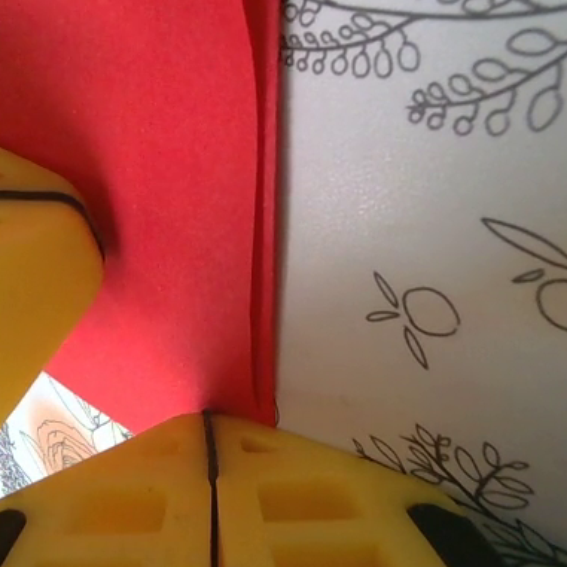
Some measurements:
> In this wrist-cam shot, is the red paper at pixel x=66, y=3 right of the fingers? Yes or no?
No
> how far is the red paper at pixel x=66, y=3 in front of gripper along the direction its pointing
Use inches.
About 0.3 inches
